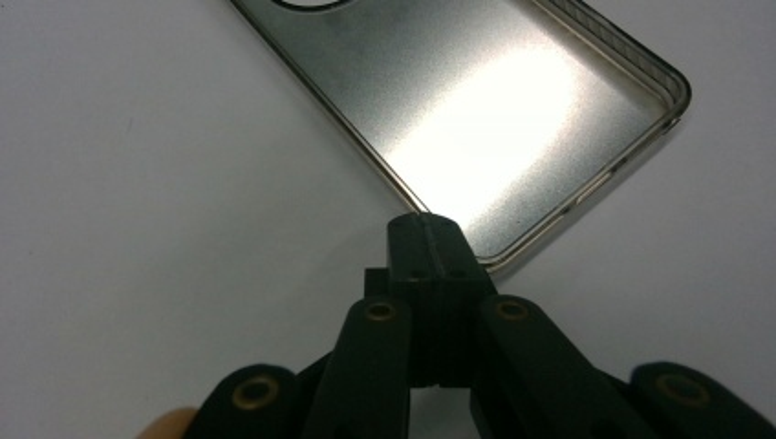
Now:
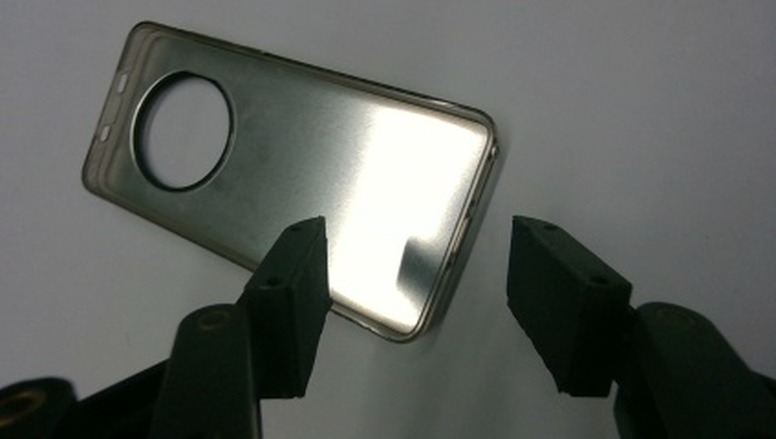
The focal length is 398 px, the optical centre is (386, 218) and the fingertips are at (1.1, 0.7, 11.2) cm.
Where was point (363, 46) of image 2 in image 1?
out of view
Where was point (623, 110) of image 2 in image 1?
out of view
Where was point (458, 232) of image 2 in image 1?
[593, 182]
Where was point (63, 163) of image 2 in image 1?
out of view
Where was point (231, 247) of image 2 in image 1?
[316, 83]
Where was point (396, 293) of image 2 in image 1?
[484, 214]
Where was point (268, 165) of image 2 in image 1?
[400, 24]
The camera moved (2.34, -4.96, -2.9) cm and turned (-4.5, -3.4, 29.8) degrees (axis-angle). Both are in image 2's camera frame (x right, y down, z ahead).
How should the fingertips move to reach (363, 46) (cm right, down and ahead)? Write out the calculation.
Same point in image 1: out of view, so can't triangulate
Estimated depth ≈ 15.1 cm
Right of the camera = (x - centre x) × depth / focal length = (363 - 386) × 15.1 / 398 = -0.9 cm
Down from the camera = (y - centre y) × depth / focal length = (46 - 218) × 15.1 / 398 = -6.5 cm
From the fingertips = (right, down, depth) - fingertips = (-0.9, -6.5, 15.1) - (1.1, 0.7, 11.2) = (-2.0, -7.2, 3.9) cm
Would the fingertips close on that exact spot? no
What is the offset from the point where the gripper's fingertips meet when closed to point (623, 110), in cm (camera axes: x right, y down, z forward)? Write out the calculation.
Same point in image 1: out of view, so can't triangulate
Estimated depth ≈ 11.9 cm
Right of the camera = (x - centre x) × depth / focal length = (623 - 386) × 11.9 / 398 = 7.1 cm
Down from the camera = (y - centre y) × depth / focal length = (110 - 218) × 11.9 / 398 = -3.2 cm
From the fingertips = (right, down, depth) - fingertips = (7.1, -3.2, 11.9) - (1.1, 0.7, 11.2) = (6.0, -3.9, 0.7) cm
Would the fingertips close on that exact spot? no
